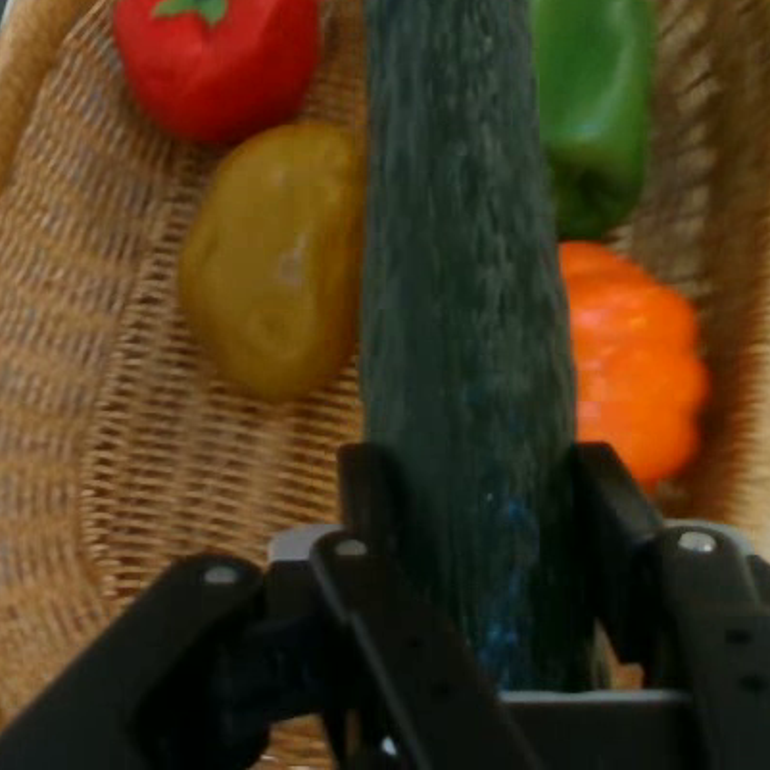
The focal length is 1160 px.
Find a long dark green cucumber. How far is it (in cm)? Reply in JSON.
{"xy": [456, 233], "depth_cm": 17.7}
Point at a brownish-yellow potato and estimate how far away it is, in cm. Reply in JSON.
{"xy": [273, 260], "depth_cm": 37.0}
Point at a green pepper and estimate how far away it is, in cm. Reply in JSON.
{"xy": [590, 62], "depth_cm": 35.1}
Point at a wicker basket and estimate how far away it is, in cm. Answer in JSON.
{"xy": [16, 427], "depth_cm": 40.7}
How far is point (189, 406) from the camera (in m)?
0.411
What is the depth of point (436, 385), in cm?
17.0
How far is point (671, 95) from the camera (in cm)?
39.6
